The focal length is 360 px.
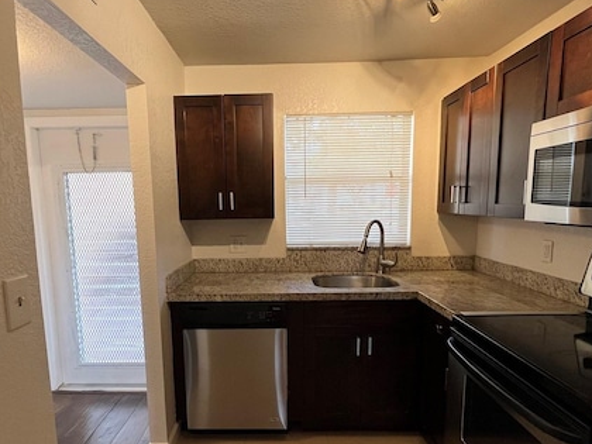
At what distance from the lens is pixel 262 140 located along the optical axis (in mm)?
2445

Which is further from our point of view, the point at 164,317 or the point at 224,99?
the point at 224,99

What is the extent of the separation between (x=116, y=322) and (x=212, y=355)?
138 centimetres

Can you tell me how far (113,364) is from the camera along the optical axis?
2.95 metres

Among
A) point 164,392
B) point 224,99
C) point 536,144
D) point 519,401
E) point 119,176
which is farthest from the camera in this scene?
point 119,176

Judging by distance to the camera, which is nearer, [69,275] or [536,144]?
[536,144]

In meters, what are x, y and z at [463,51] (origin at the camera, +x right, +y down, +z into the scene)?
(1.09, -1.12, 2.64)

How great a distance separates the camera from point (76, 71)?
219 centimetres

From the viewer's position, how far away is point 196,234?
8.87 feet

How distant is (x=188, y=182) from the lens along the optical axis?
2.40 metres

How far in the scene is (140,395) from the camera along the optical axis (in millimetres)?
2786

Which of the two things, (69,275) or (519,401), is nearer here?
(519,401)

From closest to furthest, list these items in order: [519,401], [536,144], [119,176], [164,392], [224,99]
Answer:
[519,401]
[536,144]
[164,392]
[224,99]
[119,176]

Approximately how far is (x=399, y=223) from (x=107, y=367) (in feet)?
8.96

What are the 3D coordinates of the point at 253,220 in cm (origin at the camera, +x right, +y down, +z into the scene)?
(-34, 0, 272)

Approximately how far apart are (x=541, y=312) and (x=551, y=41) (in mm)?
1174

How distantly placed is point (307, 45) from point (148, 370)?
219 cm

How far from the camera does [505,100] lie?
197 cm

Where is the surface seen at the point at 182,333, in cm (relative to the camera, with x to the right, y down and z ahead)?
(-69, 68, 208)

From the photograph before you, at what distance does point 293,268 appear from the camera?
2.76m

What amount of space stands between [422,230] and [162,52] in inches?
83.8

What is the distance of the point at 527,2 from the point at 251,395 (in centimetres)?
259

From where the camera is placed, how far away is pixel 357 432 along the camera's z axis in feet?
7.41
